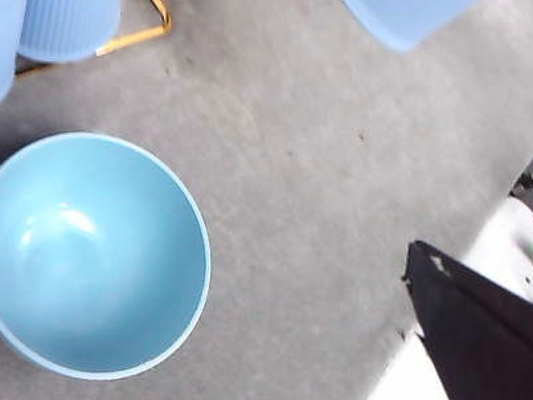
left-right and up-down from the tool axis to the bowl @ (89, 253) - 2.3 inches left, 4.6 inches down
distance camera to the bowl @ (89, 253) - 13.2 inches
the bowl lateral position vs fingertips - 2.3 inches left
